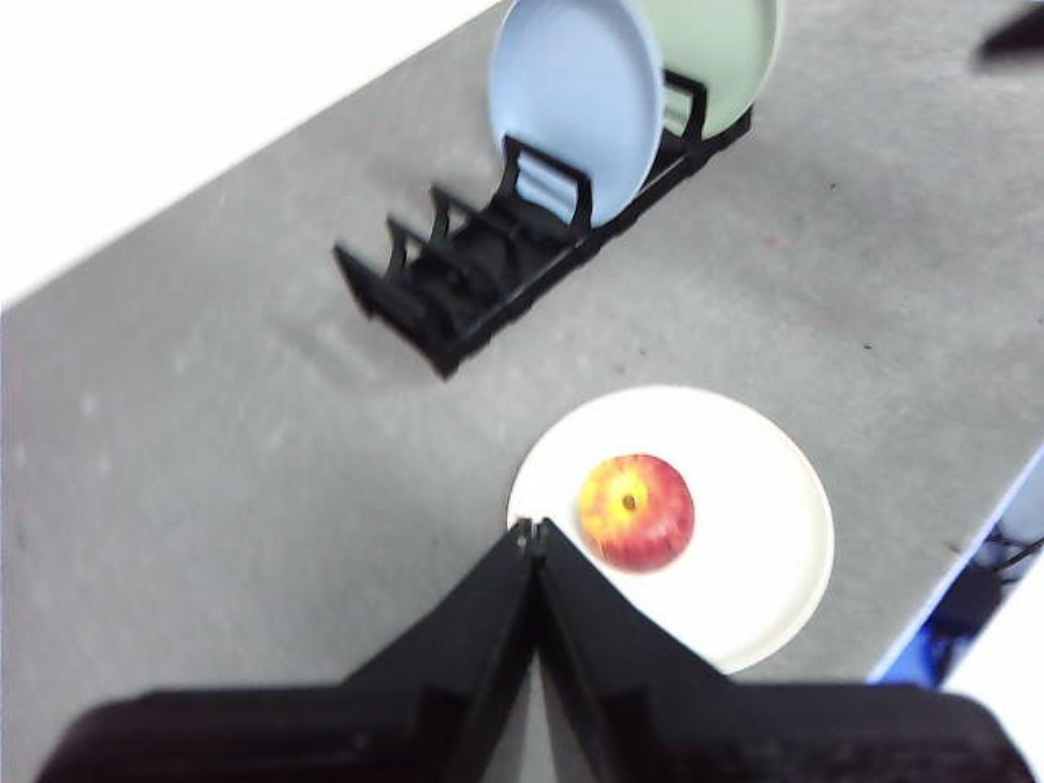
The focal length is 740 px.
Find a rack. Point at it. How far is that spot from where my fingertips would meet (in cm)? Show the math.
Where the fingertips would meet: at (540, 570), depth: about 12.3 cm
Rack: at (508, 263), depth: about 62.5 cm
Ahead = object depth - fingertip depth = 62.5 - 12.3 = 50.2 cm
Right of the fingertips: about -2.3 cm
Down from the fingertips: about -13.9 cm
Straight-line distance = sqrt(ahead^2 + right^2 + down^2) = sqrt(50.2^2 + (-2.3)^2 + (-13.9)^2) = 52.1 cm
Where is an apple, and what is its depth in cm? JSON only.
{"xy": [637, 511], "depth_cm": 45.2}
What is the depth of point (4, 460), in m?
0.618
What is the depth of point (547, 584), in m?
0.104
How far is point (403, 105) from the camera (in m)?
0.838
